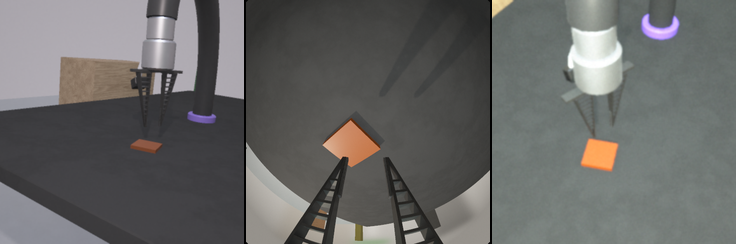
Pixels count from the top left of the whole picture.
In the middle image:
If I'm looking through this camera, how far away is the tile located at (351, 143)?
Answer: It's about 129 millimeters away.
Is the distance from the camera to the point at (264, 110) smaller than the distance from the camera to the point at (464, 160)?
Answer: yes
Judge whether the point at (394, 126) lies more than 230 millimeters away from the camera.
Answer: no
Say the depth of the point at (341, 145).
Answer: It's roughly 130 millimeters from the lens.
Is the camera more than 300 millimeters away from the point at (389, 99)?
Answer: no
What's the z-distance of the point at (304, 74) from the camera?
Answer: Looks like 98 millimeters.
